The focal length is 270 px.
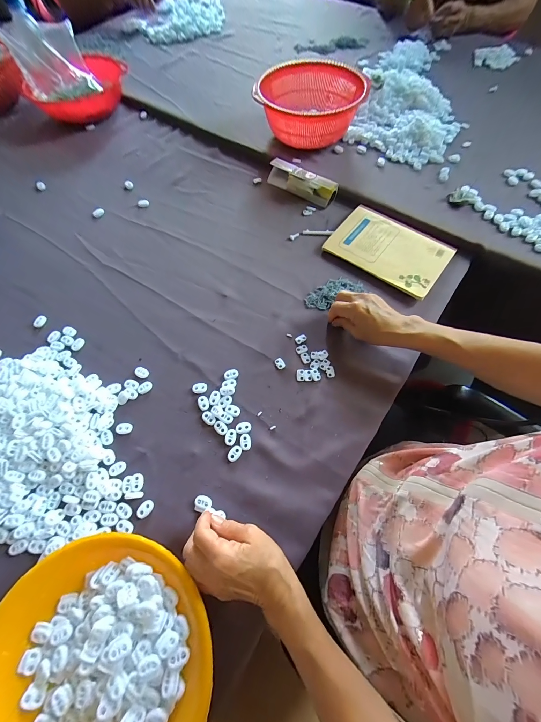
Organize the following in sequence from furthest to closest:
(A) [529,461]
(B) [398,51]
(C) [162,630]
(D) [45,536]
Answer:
(B) [398,51]
(D) [45,536]
(C) [162,630]
(A) [529,461]

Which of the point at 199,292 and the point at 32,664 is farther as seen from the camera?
the point at 199,292

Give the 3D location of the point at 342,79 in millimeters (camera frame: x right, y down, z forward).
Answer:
(167, -642, 646)

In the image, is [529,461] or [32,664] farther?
[32,664]

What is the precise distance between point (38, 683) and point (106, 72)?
4.112 ft

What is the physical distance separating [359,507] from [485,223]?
0.59m

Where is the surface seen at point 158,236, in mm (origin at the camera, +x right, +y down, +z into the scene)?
(-231, -255, 585)

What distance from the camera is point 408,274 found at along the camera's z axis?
1.617 ft

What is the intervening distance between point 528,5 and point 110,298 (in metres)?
1.67

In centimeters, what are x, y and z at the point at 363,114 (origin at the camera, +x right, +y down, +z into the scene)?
(23.6, -61.5, 70.4)

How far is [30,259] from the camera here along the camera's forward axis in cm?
58.2

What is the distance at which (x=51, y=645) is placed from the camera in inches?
11.63

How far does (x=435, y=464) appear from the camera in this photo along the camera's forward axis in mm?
304

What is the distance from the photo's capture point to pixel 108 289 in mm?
530

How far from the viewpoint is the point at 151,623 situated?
0.28 m

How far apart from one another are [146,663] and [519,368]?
53.0cm

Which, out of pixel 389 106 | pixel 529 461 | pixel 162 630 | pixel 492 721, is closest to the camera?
pixel 492 721

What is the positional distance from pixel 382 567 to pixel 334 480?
0.10 metres

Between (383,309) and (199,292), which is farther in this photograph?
(199,292)

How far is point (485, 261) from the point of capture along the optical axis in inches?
20.28

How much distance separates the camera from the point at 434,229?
0.53 metres

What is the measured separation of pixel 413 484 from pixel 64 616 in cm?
41.9

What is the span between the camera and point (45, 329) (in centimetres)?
49.8
